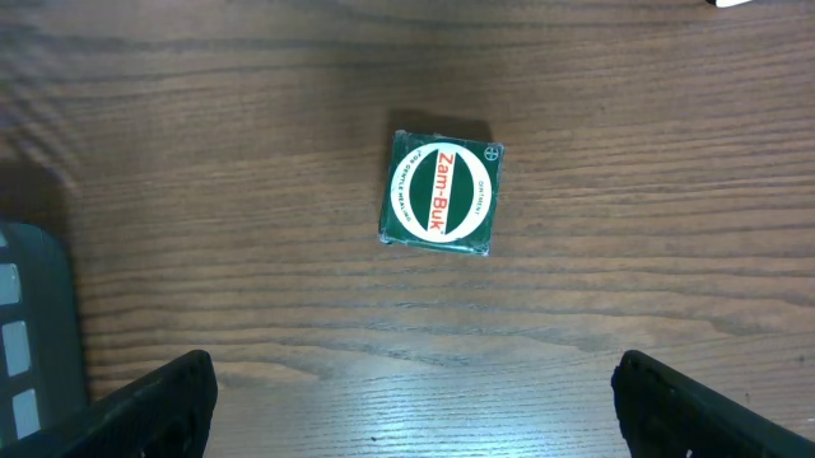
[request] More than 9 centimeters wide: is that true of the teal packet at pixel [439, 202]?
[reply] No.
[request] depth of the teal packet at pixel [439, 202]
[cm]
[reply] 23.0
